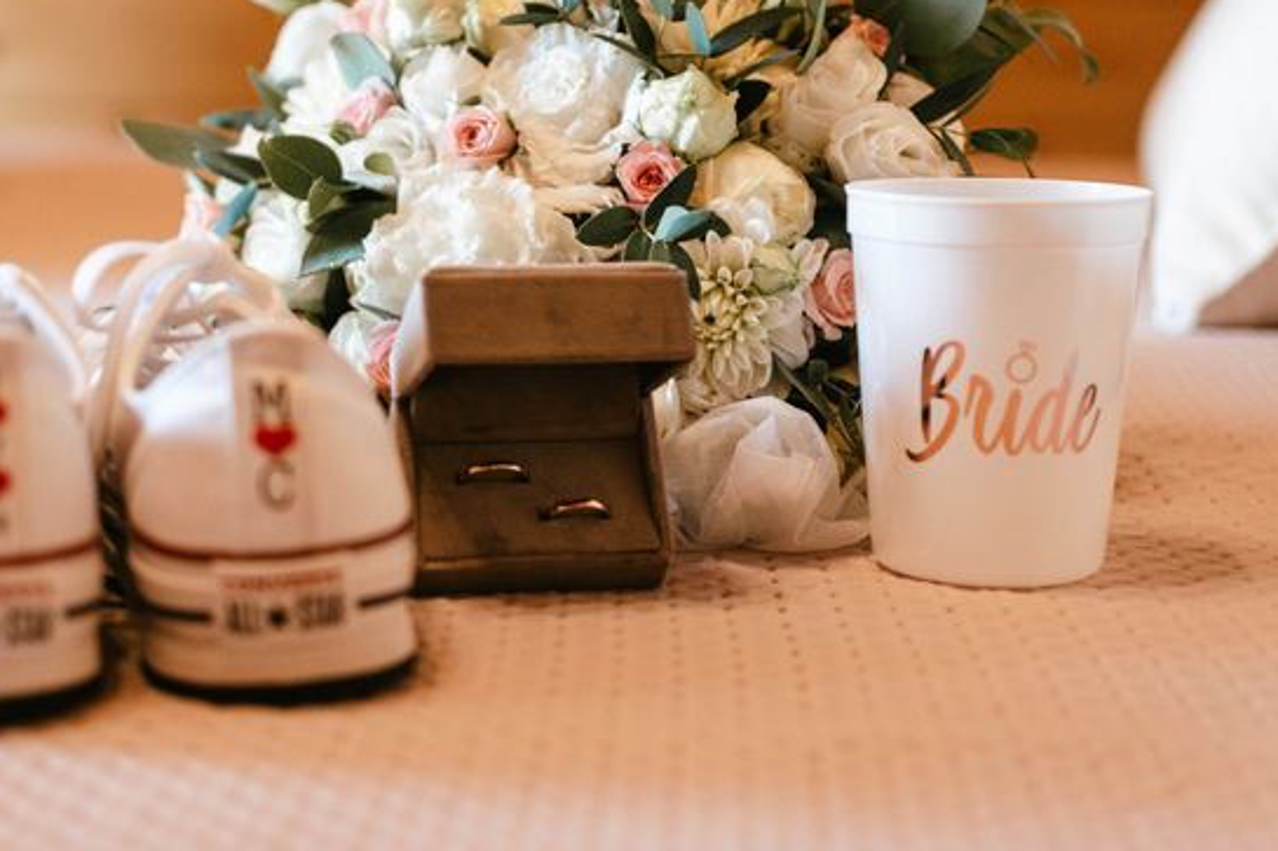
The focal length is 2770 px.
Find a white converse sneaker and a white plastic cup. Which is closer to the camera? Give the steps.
White converse sneaker: pixel (245, 481), depth ~ 71.8 cm
White plastic cup: pixel (993, 371), depth ~ 82.4 cm
Compare the depths: 71.8 < 82.4
Answer: white converse sneaker
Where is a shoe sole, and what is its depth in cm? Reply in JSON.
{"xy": [277, 620], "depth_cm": 72.1}
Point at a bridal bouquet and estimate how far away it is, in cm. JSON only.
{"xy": [617, 118], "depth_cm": 94.3}
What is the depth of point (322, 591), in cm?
72.1
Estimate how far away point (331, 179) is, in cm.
95.9
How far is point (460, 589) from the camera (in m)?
0.832
